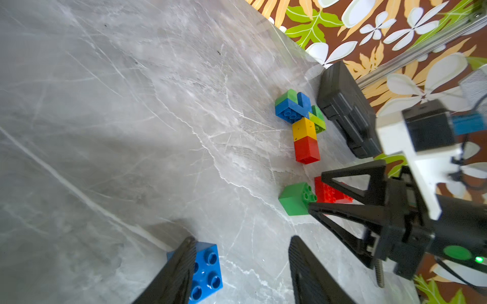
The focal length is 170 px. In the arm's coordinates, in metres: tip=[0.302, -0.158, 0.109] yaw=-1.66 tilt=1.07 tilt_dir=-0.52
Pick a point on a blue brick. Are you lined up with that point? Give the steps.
Blue brick: pixel (207, 277)
Spot straight below the gripper: (181, 243)
Offset right in the image ≈ 0.010 m
Offset up in the image ≈ -0.021 m
Image right, in the arm's axes = (cos(yaw), sin(yaw)) = (cos(-1.66), sin(-1.66)) = (-0.089, -0.996)
Image up, in the arm's axes = (-sin(yaw), cos(yaw)) = (0.996, -0.089)
Move = offset right · image right + offset up · image up = 0.010 · (-0.089, -0.996) + (-0.021) · (0.996, -0.089) = (-0.022, -0.008) m
Target = tip + move = (0.302, -0.158) + (-0.022, -0.008) = (0.280, -0.166) m
Length of the move = √((-0.022)² + (-0.008)²) = 0.023 m
Lined up (within 0.02 m)? 0.023 ≥ 0.02, so no
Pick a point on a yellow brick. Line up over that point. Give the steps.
Yellow brick: pixel (303, 127)
Spot straight below the gripper: (181, 243)
Offset right in the image ≈ 0.197 m
Offset up in the image ≈ 0.184 m
Image right, in the arm's axes = (cos(yaw), sin(yaw)) = (cos(-1.66), sin(-1.66)) = (-0.089, -0.996)
Image up, in the arm's axes = (-sin(yaw), cos(yaw)) = (0.996, -0.089)
Move = offset right · image right + offset up · image up = 0.197 · (-0.089, -0.996) + 0.184 · (0.996, -0.089) = (0.166, -0.213) m
Target = tip + move = (0.302, -0.158) + (0.166, -0.213) = (0.468, -0.371) m
Length of the move = √(0.166² + (-0.213)²) = 0.270 m
Lined up already (within 0.02 m)? 0.270 ≥ 0.02, so no
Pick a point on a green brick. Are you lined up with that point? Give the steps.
Green brick: pixel (296, 196)
Spot straight below the gripper: (181, 243)
Offset right in the image ≈ 0.145 m
Offset up in the image ≈ 0.053 m
Image right, in the arm's axes = (cos(yaw), sin(yaw)) = (cos(-1.66), sin(-1.66)) = (-0.089, -0.996)
Image up, in the arm's axes = (-sin(yaw), cos(yaw)) = (0.996, -0.089)
Move = offset right · image right + offset up · image up = 0.145 · (-0.089, -0.996) + 0.053 · (0.996, -0.089) = (0.040, -0.149) m
Target = tip + move = (0.302, -0.158) + (0.040, -0.149) = (0.342, -0.307) m
Length of the move = √(0.040² + (-0.149)²) = 0.154 m
Lined up (within 0.02 m)? 0.154 ≥ 0.02, so no
